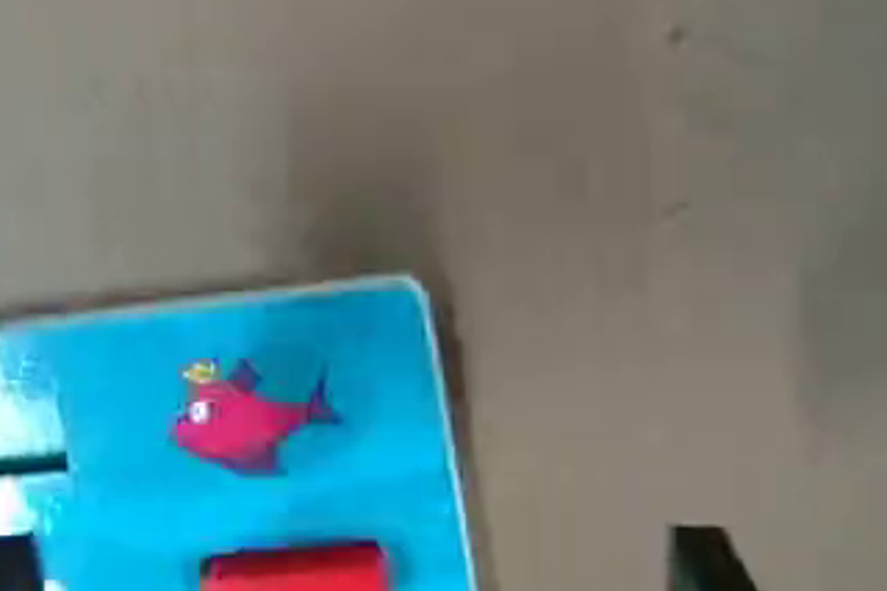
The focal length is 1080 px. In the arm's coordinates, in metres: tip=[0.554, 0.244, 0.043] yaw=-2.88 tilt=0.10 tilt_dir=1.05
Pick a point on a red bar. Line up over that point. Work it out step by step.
Red bar: at (292, 586)
Spot straight below the gripper: (388, 447)
Offset right in the image ≈ -0.017 m
Offset up in the image ≈ -0.023 m
Image right, in the arm's axes = (cos(yaw), sin(yaw)) = (cos(-2.88), sin(-2.88)) = (-0.966, -0.259)
Image up, in the arm's axes = (-sin(yaw), cos(yaw)) = (0.259, -0.966)
Move = offset right × image right + offset up × image up = -0.017 × (-0.966, -0.259) + (-0.023) × (0.259, -0.966) = (0.010, 0.027) m
New position = tip + move = (0.554, 0.244) + (0.010, 0.027) = (0.564, 0.271) m
Distance to move = √(0.010² + 0.027²) = 0.029 m
Lined up to begin with (within 0.02 m)? 0.029 ≥ 0.02, so no
